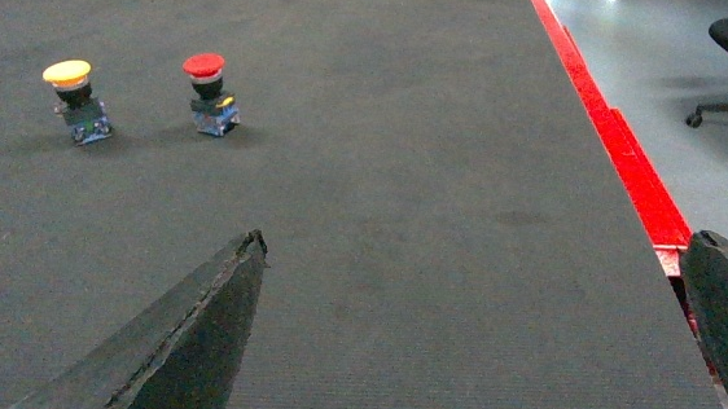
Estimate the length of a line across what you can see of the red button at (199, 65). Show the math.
Actual span ≈ 3.9 cm
Edges: (183, 65), (223, 65)
Span in the image = 223 - 183 = 40 px
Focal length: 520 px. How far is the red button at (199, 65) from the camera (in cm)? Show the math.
Distance = focal length × actual span / span in the image = 520 × 3.9 / 40 = 50.7 cm
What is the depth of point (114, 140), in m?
0.534
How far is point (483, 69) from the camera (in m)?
0.702
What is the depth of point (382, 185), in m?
0.474
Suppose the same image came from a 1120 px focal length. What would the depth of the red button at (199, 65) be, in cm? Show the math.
Distance = focal length × actual span / span in the image = 1120 × 3.9 / 40 = 109.2 cm
